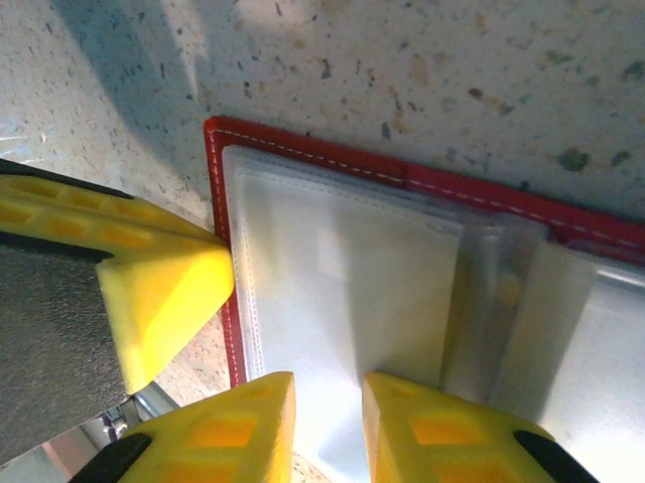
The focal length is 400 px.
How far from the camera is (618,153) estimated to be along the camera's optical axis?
5.2 cm

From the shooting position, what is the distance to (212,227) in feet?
0.41

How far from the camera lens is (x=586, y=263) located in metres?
0.05

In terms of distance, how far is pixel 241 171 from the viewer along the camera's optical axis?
3.70 inches

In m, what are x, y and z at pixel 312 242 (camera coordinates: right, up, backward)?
(-0.002, 0.001, -0.086)

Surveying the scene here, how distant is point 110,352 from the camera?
0.279 feet

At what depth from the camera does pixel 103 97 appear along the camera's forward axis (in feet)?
0.46

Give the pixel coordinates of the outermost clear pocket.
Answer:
[343,262]

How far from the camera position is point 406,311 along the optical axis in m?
0.08

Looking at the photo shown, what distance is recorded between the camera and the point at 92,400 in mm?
88

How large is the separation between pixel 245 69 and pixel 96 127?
0.311 feet

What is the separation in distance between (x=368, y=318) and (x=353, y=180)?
2.9 centimetres

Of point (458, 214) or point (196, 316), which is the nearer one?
point (458, 214)

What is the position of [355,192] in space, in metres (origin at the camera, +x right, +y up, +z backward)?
(0.006, 0.010, -0.074)

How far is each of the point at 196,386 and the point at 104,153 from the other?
0.12 m

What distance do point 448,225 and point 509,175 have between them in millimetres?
12

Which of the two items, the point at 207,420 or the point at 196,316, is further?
the point at 196,316

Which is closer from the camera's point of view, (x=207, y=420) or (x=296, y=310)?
(x=207, y=420)
